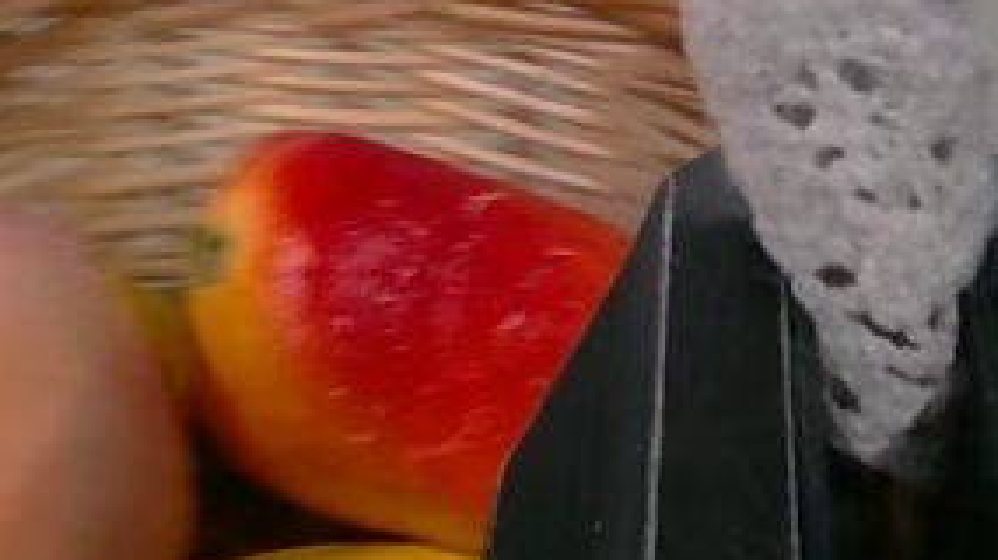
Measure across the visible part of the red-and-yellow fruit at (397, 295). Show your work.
Real size ≈ 5.2 cm
Edge pixels: (325, 512), (440, 167)
Size in pixels = √((440 - 325)² + (512 - 167)²) = 364 px
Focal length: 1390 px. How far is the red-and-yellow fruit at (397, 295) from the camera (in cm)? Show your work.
Depth = focal length · real size / size in pixels = 1390 · 5.2 / 364 = 19.9 cm
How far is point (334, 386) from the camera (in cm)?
18.9
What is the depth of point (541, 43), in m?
0.251
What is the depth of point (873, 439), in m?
0.068
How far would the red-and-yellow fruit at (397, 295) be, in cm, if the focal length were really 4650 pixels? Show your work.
Depth = focal length · real size / size in pixels = 4650 · 5.2 / 364 = 66.4 cm
